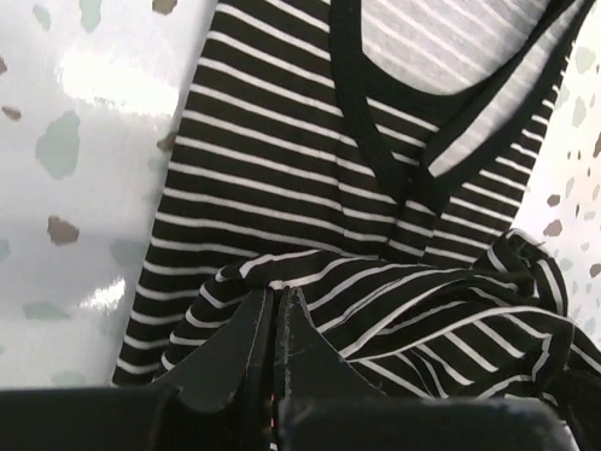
From the lens, the spot at pixel [589, 88] is about 0.292 m away.
The spot at pixel [122, 4] is at a depth of 0.151 m.
The depth of the spot at pixel [54, 164] is 0.152 m.
The distance from the camera to the spot at pixel [298, 346] is 0.094 m.
In this photo, of the spot at pixel [596, 332] and the spot at pixel [547, 42], the one closer to the camera is the spot at pixel [547, 42].
The spot at pixel [42, 19] lies at roughly 0.141 m from the camera.
Measured point to point, the spot at pixel [547, 42] and the spot at pixel [596, 332] are 0.249 m apart.
